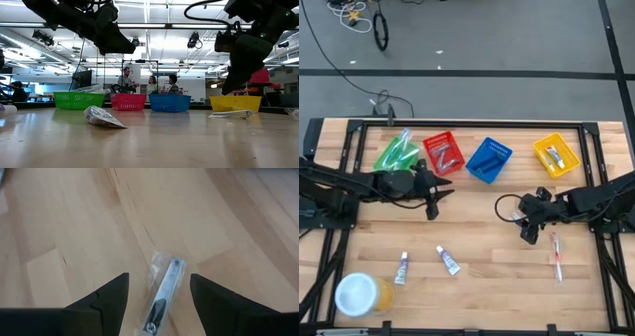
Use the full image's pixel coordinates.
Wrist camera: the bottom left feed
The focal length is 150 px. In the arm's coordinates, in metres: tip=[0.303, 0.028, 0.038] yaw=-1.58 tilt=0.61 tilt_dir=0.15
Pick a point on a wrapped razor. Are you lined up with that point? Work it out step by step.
Wrapped razor: at (164, 290)
Where the gripper would land if lowered straight down: (163, 281)
Offset right in the image ~ 0.001 m
Offset up in the image ~ -0.009 m
Image right, in the arm's axes = (cos(yaw), sin(yaw)) = (cos(-1.58), sin(-1.58)) = (-0.009, -1.000)
Image up, in the arm's axes = (-sin(yaw), cos(yaw)) = (1.000, -0.009)
Move = offset right * image right + offset up * image up = 0.001 * (-0.009, -1.000) + (-0.009) * (1.000, -0.009) = (-0.009, -0.001) m
Target = tip + move = (0.303, 0.028) + (-0.009, -0.001) = (0.294, 0.027) m
Length of the move = sqrt((-0.009)**2 + (-0.001)**2) = 0.009 m
Lined up (within 0.02 m)? 0.009 < 0.02, so yes
